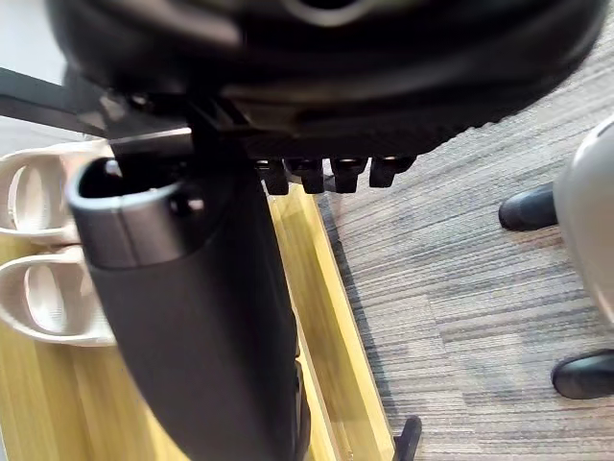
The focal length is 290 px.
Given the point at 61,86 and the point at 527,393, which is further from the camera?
the point at 527,393

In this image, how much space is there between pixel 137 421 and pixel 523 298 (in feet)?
1.90

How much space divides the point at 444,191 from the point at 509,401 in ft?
1.29

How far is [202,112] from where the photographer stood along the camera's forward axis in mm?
52

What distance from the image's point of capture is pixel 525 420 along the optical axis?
0.50 m

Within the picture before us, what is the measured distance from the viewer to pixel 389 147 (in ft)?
0.24

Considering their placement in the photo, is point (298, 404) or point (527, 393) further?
point (527, 393)

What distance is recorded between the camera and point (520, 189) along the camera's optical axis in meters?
0.49

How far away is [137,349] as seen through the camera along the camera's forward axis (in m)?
0.05

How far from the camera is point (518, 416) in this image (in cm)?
50.3

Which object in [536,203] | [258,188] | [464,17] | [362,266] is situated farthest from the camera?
[362,266]

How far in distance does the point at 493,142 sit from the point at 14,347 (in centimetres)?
73.8

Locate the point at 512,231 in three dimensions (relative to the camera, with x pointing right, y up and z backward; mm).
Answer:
(348, 4, -501)

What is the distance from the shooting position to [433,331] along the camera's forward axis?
56.9 cm

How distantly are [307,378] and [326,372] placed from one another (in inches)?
6.42

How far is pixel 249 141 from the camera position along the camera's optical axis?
2.44 inches

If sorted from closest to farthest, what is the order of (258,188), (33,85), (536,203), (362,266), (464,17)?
(464,17) → (258,188) → (33,85) → (536,203) → (362,266)

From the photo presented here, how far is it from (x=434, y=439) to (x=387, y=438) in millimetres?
129

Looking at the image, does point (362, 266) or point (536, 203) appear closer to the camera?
point (536, 203)

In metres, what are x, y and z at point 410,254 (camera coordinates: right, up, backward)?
(0.198, -0.042, -0.585)

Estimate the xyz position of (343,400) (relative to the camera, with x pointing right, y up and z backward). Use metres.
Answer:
(0.057, -0.300, -0.522)

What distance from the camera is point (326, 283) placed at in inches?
22.08

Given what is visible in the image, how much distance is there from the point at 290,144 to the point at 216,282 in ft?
0.11
